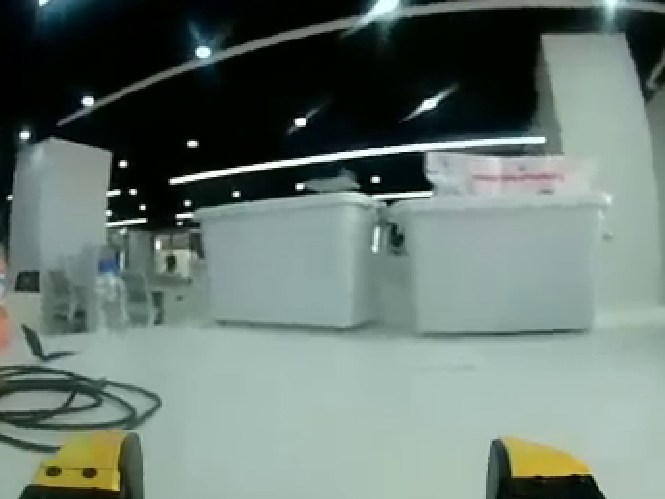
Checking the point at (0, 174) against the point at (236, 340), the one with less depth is the point at (236, 340).
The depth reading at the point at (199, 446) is 0.25 meters.
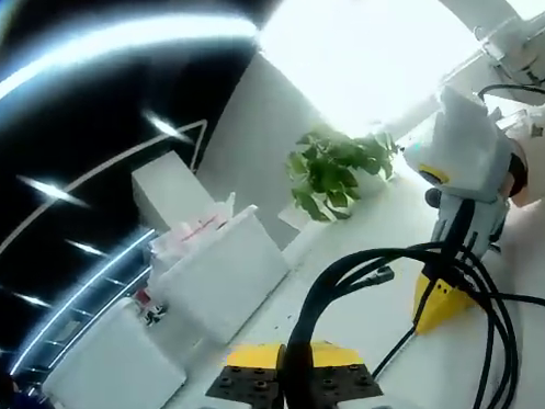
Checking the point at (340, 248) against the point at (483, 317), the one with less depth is the point at (483, 317).
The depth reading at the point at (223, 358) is 0.46 meters.
